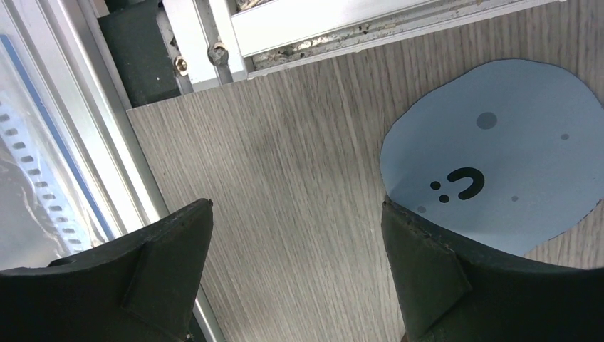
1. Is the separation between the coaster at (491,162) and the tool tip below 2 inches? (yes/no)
no
